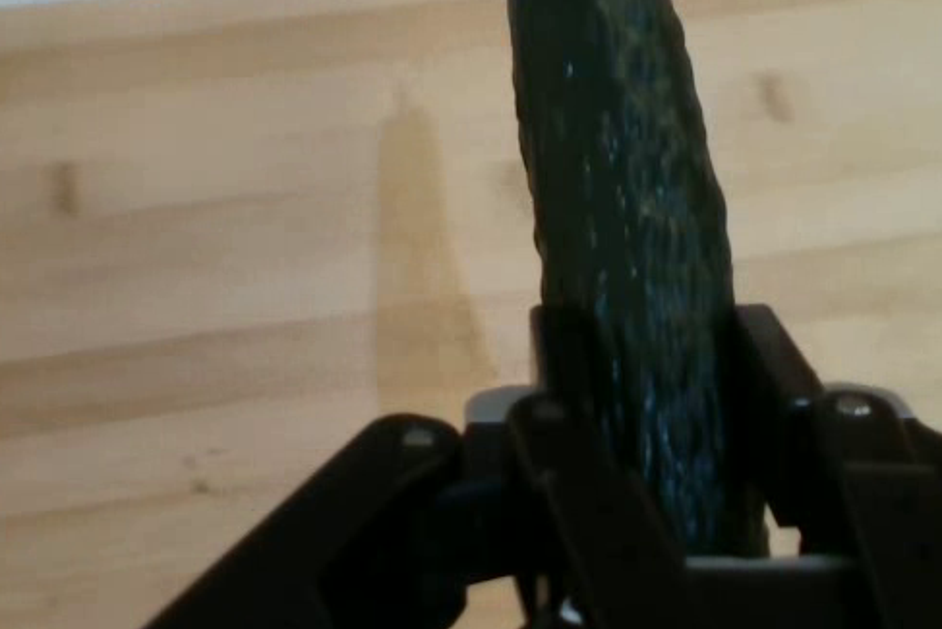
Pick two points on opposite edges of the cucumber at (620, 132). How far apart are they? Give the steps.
True size: about 2.9 cm
Endpoints: (520, 147), (702, 121)
Size in pixels = sqrt((702 - 520)^2 + (147 - 121)^2) = 184 px
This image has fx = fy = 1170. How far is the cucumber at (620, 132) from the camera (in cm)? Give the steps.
Distance = focal length * true size / size in pixels = 1170 * 2.9 / 184 = 18.4 cm
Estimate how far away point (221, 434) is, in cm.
36.5
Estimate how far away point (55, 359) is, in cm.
37.7
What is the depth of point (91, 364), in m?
0.38
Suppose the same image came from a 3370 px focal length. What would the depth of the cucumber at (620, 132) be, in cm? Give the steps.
Distance = focal length * true size / size in pixels = 3370 * 2.9 / 184 = 53.1 cm
